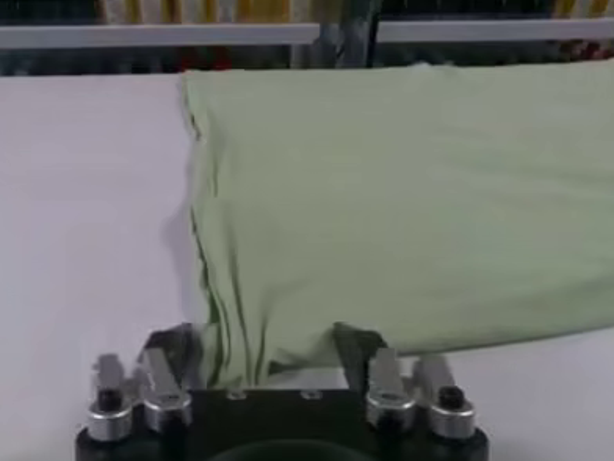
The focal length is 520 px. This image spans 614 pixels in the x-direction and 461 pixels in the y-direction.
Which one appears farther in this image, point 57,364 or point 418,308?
point 418,308

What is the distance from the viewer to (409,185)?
14.86 inches

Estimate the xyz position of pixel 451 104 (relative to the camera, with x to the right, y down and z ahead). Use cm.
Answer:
(13.5, -12.0, 51.3)

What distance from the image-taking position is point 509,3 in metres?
1.148

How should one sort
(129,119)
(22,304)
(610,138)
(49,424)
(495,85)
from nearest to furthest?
(49,424)
(22,304)
(129,119)
(610,138)
(495,85)

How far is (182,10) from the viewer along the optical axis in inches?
38.43

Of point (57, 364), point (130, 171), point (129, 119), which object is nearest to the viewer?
point (57, 364)

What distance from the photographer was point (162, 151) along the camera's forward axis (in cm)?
38.8

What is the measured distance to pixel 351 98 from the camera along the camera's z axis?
0.504 metres

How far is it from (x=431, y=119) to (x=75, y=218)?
319 mm

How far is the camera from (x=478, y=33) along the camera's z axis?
113.6 centimetres

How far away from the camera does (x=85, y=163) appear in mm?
361

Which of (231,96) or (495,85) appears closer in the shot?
(231,96)

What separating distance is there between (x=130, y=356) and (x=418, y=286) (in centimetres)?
15.2

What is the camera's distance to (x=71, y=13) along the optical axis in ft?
3.060

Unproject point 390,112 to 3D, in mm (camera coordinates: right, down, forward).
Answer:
(74, -108, 483)

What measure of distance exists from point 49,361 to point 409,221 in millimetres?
224

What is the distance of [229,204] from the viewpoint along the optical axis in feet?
1.084

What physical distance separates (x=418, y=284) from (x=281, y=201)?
0.105 m

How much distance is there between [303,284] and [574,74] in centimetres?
49.6

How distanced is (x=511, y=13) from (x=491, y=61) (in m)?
0.256

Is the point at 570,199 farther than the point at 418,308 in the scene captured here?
Yes

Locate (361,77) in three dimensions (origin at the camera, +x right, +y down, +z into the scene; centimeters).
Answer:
(5.5, -16.1, 55.6)
